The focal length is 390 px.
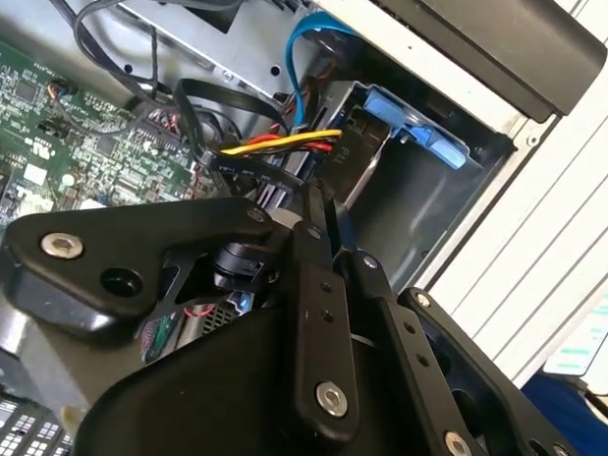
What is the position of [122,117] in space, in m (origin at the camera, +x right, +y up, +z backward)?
(-0.130, 0.079, -0.276)

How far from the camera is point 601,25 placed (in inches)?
11.85

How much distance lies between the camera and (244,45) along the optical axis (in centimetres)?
19.3

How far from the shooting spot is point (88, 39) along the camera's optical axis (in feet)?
0.85

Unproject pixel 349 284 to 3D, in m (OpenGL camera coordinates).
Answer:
(0.013, -0.017, -0.115)

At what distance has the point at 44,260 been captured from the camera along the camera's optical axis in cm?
6.4

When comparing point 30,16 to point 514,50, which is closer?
point 514,50

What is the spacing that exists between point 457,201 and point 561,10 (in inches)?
3.18

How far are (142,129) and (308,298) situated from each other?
24.0 centimetres

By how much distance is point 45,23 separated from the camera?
0.26m

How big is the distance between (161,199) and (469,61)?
0.775 feet

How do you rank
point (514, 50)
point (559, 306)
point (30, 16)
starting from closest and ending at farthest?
point (514, 50) → point (30, 16) → point (559, 306)

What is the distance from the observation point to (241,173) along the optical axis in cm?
15.2

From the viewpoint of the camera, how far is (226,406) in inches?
2.48

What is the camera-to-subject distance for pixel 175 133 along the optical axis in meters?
0.28

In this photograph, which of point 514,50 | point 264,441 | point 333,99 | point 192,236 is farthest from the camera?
point 333,99

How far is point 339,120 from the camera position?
160 millimetres

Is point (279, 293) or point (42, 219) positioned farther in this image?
point (279, 293)

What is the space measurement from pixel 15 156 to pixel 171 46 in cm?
13.8

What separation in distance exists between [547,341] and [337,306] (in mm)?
431

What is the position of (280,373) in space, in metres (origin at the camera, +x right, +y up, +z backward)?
(-0.004, -0.027, -0.072)

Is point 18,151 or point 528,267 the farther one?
point 528,267

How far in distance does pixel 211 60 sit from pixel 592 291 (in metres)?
0.43
